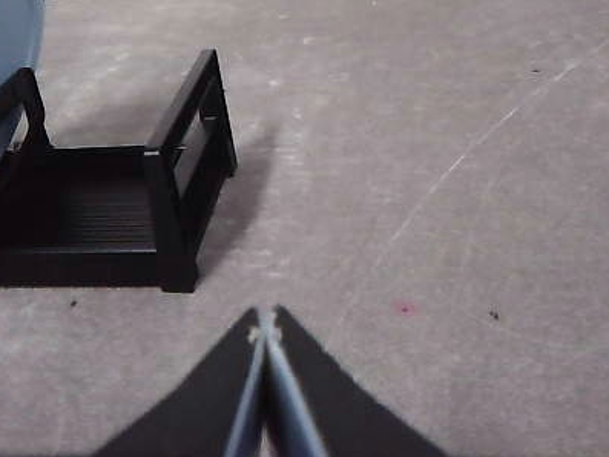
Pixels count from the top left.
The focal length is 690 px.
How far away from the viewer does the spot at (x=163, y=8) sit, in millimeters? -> 703
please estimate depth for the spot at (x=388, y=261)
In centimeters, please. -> 33.8
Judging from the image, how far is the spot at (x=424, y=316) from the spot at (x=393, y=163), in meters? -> 0.130
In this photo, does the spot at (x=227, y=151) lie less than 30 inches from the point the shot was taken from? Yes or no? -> yes
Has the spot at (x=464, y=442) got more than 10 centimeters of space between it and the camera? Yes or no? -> yes
